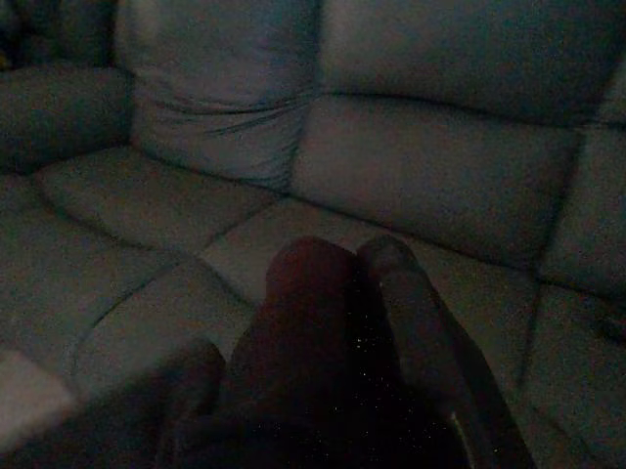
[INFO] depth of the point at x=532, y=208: 61.6 cm.
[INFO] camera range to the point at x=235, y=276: 61.3 cm.
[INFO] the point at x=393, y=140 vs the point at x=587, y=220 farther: The point at x=393, y=140.
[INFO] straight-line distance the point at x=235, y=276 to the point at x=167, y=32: 55.6 cm.
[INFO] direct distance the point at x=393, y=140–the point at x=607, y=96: 31.9 cm.
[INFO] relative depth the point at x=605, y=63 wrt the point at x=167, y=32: -27.1 cm.
